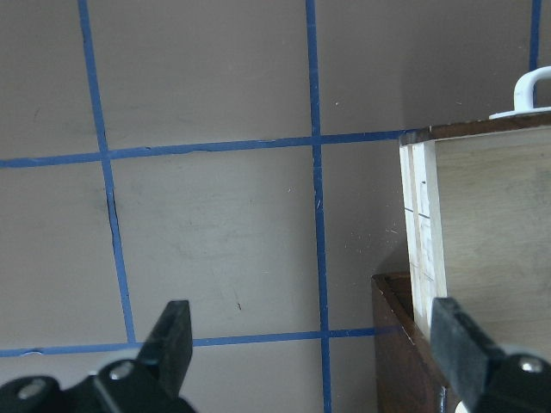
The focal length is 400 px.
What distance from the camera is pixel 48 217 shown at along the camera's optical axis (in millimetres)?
466

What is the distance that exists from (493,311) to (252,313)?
263mm

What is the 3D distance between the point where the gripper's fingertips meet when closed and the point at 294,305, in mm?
339

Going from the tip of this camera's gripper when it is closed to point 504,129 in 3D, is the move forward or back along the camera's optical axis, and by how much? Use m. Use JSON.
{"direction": "forward", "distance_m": 0.113}

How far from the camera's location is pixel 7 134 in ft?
1.471

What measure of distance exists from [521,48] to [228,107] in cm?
32.4

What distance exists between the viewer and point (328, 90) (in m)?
0.441

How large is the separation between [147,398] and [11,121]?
475 millimetres

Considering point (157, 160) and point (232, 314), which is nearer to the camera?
point (157, 160)

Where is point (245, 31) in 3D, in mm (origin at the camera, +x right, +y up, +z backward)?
(-39, 186, -429)

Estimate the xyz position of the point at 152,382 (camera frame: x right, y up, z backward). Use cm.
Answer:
(-3.0, -4.1, -9.4)

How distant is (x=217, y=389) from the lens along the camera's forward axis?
509 mm

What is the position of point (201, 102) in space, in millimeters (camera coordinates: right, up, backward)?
(-89, 113, -443)

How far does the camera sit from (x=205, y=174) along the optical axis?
458mm

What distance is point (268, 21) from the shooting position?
16.81 inches

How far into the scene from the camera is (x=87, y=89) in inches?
17.31

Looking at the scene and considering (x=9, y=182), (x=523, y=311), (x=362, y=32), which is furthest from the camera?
(x=9, y=182)

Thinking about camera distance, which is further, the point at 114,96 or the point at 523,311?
the point at 114,96

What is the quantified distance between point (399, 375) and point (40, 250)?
423 mm

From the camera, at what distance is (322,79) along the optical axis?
43.9 cm

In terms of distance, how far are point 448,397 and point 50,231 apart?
44.4 cm

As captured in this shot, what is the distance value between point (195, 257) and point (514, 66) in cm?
41.6

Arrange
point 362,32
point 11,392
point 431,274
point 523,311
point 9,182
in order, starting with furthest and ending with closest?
1. point 9,182
2. point 362,32
3. point 523,311
4. point 431,274
5. point 11,392

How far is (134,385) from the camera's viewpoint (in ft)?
0.301

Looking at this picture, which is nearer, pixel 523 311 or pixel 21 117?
pixel 523 311

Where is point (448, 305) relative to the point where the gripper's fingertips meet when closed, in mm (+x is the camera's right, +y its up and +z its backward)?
(43, 6, 26)

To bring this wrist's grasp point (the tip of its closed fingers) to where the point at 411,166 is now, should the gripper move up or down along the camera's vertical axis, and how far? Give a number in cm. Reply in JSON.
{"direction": "up", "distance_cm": 7.0}
